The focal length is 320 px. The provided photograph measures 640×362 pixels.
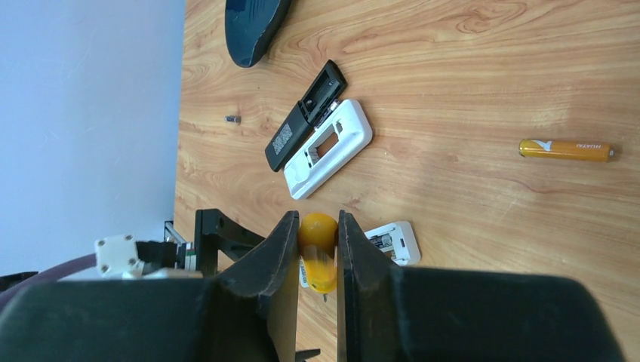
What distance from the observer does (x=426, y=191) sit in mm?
260

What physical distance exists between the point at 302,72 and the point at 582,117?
28.2 cm

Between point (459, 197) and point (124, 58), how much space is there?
776mm

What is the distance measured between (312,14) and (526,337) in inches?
15.79

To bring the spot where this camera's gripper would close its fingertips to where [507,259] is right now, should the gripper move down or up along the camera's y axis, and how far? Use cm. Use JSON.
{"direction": "down", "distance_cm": 3.5}

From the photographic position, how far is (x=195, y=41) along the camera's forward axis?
2.243 feet

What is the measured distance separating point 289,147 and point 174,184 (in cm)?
56.3

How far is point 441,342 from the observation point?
0.030 metres

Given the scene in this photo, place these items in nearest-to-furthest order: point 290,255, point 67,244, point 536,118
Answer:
point 290,255, point 536,118, point 67,244

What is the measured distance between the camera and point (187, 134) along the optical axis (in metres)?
0.719

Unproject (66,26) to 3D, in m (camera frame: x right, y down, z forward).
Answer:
(-0.508, -0.312, 0.652)

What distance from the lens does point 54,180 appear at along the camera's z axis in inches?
26.88

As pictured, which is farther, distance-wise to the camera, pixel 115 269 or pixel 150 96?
pixel 150 96

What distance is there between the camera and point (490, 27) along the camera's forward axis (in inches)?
8.71

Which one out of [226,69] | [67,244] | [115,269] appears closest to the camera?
[115,269]

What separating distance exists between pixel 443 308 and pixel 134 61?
0.868 meters

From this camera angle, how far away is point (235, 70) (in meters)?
0.533

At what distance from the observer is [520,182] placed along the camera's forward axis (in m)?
0.207

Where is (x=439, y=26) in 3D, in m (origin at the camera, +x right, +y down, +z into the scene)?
(0.096, -0.119, 0.250)

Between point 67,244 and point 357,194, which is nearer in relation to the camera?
point 357,194

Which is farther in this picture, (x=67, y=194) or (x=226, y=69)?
(x=67, y=194)

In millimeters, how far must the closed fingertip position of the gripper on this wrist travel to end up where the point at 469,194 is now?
143

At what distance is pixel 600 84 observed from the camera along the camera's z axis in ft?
0.579

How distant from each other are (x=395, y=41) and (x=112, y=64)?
0.686 metres

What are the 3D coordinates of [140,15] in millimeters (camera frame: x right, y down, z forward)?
(-398, -371, 725)

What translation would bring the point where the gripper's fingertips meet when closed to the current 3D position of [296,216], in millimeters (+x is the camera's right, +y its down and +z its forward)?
(-2, -3, -18)

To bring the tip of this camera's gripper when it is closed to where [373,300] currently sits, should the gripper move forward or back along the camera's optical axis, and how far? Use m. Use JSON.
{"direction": "back", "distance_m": 0.106}
